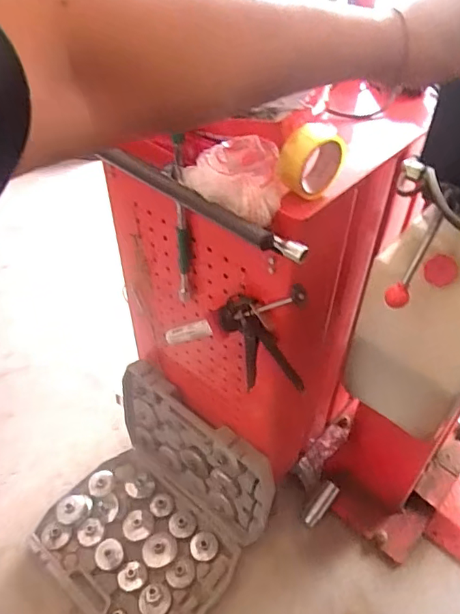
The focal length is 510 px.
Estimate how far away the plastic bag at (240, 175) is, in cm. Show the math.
Edges: (181, 168), (274, 216)
Real span across the view ≈ 14.4 cm
Span in the image = sqrt((274 - 181)^2 + (216 - 168)^2) = 105 px
Distance = focal length * real span / span in the image = 510 * 14.4 / 105 = 69.9 cm
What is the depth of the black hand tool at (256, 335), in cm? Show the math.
Edges: (298, 285), (299, 391)
Real span across the view ≈ 18.2 cm
Span in the image = sqrt((299 - 298)^2 + (391 - 285)^2) = 106 px
Distance = focal length * real span / span in the image = 510 * 18.2 / 106 = 87.6 cm
